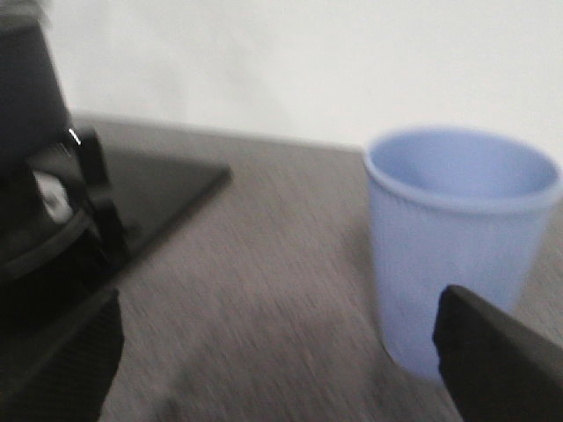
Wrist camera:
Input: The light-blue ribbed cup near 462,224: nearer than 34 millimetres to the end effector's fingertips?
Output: Nope
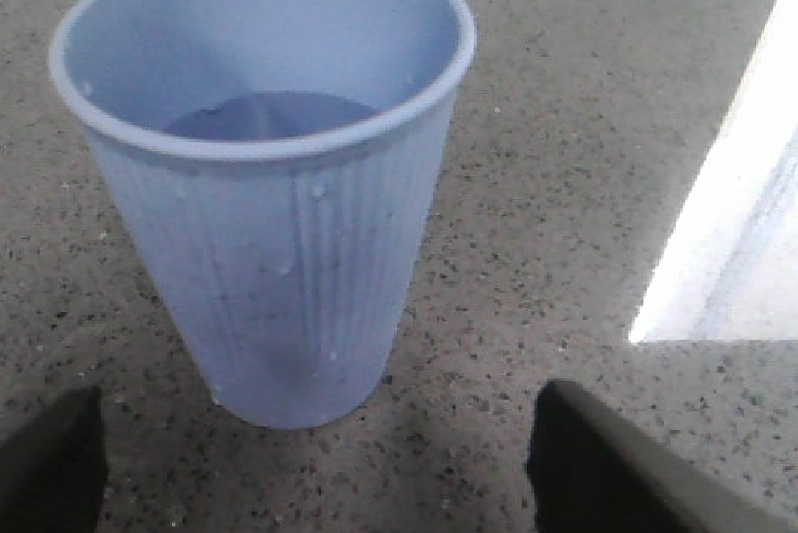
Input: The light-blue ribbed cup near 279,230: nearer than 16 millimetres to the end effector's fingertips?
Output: Nope
